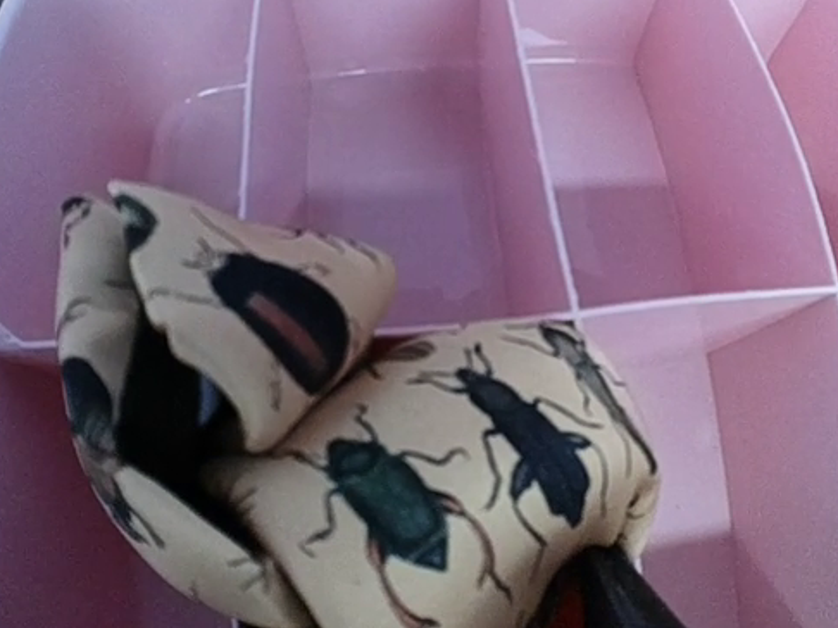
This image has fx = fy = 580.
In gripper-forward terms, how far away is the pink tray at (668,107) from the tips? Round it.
12 cm ahead.

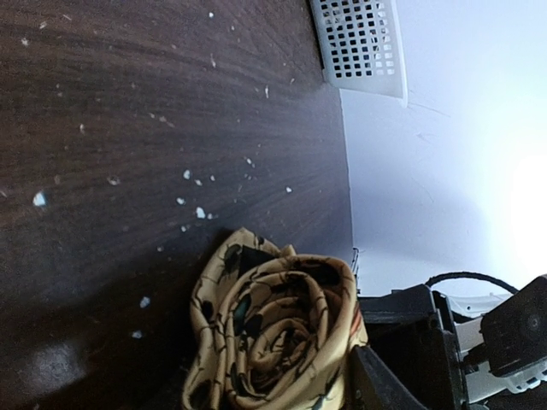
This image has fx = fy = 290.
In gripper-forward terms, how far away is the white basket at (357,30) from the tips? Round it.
30 cm ahead.

